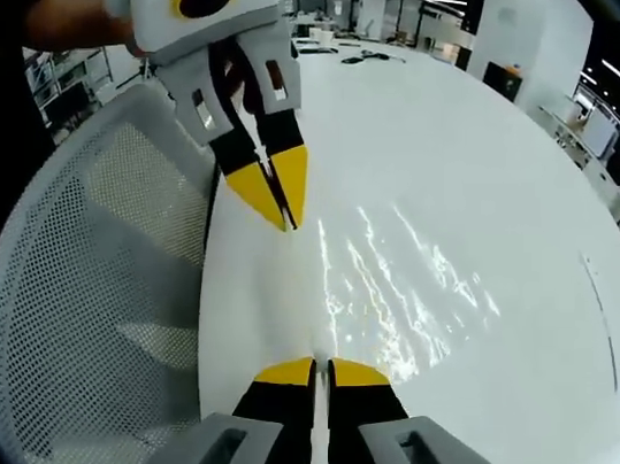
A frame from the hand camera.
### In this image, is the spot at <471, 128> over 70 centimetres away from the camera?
no

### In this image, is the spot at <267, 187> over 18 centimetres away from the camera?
no

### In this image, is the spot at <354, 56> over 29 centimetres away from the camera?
yes

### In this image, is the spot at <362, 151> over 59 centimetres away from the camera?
no

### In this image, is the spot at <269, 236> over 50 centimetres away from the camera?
no

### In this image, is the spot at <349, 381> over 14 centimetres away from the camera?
no

